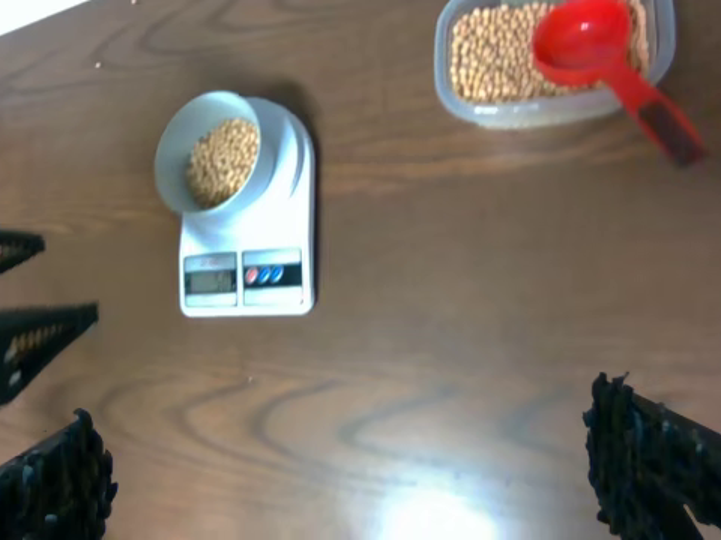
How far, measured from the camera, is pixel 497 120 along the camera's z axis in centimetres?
37.0

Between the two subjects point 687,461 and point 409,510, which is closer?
point 687,461

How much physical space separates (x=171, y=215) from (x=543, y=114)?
0.399 m

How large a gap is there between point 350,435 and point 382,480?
4.6cm

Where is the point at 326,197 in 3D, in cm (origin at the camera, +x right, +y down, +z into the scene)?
(-3.4, -7.2, 48.3)

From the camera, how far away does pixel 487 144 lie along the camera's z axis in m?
0.435

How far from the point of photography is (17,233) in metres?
0.355

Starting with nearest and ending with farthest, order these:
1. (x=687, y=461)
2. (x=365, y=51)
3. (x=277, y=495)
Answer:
(x=687, y=461) < (x=277, y=495) < (x=365, y=51)

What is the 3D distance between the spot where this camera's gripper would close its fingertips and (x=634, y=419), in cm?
5.3

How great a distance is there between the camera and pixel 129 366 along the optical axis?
535 millimetres

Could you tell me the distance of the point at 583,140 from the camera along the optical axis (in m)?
0.409

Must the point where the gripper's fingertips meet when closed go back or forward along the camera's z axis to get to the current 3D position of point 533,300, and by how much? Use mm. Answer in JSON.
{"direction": "forward", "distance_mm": 307}

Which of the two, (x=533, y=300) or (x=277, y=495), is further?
(x=277, y=495)

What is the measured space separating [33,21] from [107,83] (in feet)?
0.737

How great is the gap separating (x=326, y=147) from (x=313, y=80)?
0.264ft

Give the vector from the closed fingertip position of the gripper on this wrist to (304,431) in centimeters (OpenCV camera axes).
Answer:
(-4.7, 11.6, 35.7)

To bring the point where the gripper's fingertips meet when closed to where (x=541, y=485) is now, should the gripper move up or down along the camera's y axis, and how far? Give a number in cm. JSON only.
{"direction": "down", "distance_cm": 13.0}

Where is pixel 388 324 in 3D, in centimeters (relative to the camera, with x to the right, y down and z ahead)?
(2.4, 4.9, 44.0)

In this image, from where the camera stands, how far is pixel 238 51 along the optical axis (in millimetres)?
554

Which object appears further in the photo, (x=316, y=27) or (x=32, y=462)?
(x=316, y=27)

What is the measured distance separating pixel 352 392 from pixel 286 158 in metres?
0.227

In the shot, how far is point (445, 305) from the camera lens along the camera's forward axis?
1.397ft

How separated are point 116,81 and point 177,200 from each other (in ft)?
0.944

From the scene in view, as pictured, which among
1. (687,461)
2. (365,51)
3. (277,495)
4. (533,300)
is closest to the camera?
(687,461)

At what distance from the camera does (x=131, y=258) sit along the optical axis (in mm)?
559

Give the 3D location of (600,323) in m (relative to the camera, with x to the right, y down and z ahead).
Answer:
(0.182, 0.041, 0.383)

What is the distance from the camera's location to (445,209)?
1.442 ft
